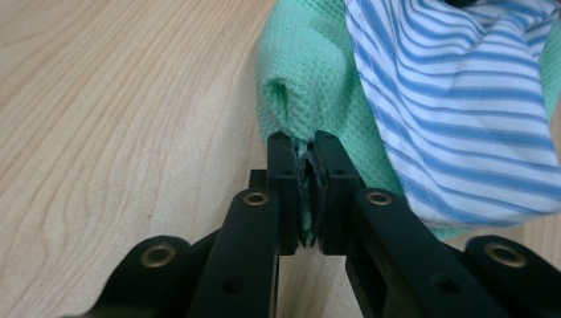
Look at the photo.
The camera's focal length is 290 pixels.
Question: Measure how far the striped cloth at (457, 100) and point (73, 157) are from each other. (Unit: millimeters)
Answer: Approximately 154 mm.

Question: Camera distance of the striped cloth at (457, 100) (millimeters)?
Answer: It's about 111 mm away.

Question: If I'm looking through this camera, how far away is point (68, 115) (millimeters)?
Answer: About 121 mm from the camera.

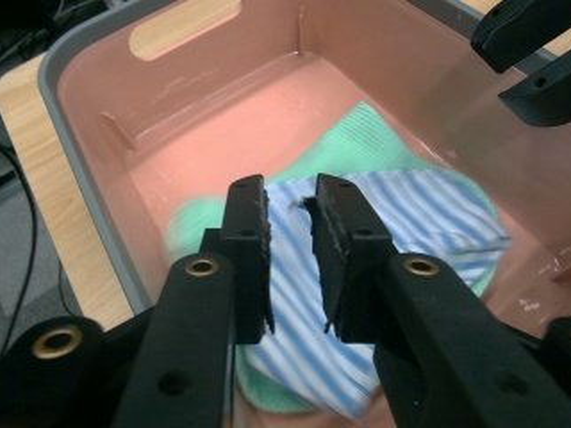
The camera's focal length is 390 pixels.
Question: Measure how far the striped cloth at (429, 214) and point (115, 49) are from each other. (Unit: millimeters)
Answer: Approximately 206 mm.

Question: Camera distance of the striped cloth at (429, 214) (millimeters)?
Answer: It's about 203 mm away.

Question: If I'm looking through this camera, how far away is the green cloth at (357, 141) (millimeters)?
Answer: About 219 mm from the camera.

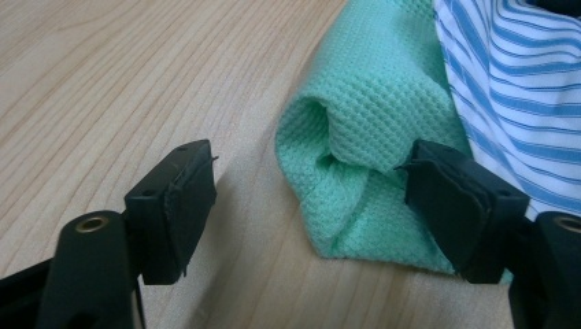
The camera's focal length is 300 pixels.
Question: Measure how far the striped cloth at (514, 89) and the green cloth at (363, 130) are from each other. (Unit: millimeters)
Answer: Approximately 82 mm.

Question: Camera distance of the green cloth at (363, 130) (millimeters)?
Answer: It's about 87 mm away.

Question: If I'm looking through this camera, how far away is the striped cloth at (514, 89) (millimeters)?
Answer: About 121 mm from the camera.

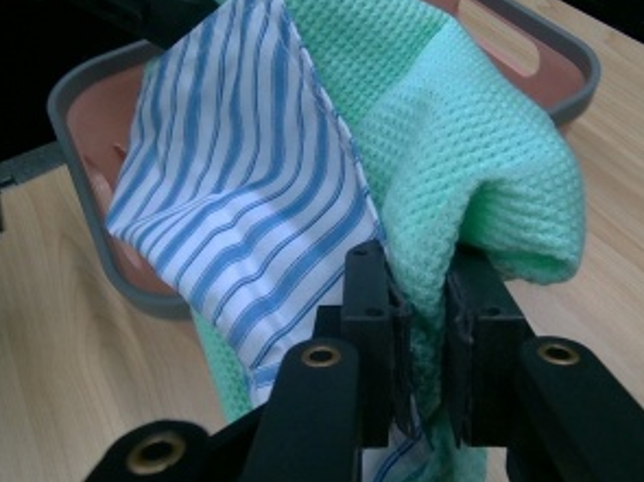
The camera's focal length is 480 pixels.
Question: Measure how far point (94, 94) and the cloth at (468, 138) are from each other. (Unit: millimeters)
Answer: Approximately 277 mm.

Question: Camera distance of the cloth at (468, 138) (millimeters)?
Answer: It's about 82 mm away.

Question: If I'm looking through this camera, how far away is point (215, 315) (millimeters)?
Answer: About 108 mm from the camera.

